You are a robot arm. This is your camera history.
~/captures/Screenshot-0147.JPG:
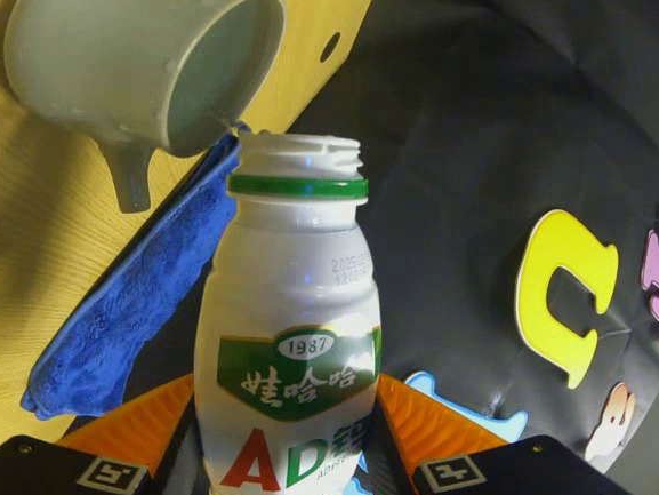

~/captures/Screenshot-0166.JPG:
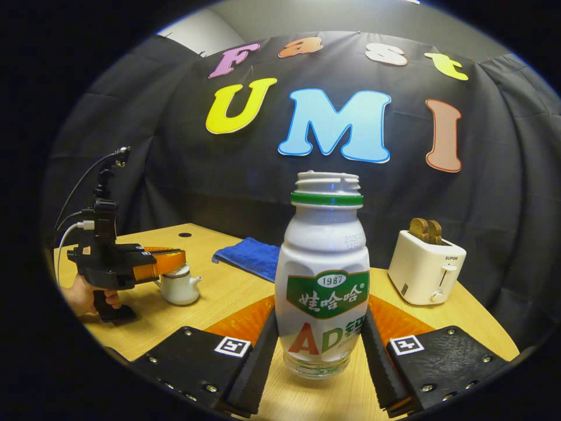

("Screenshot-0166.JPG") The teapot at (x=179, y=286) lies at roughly 261 millimeters from the camera.
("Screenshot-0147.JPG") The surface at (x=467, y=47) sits 499 millimeters from the camera.
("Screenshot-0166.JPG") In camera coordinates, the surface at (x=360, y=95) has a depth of 460 millimeters.
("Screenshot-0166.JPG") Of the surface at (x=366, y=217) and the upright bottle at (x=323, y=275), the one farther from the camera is the surface at (x=366, y=217).
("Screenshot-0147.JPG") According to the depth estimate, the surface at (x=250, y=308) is 82 millimeters from the camera.
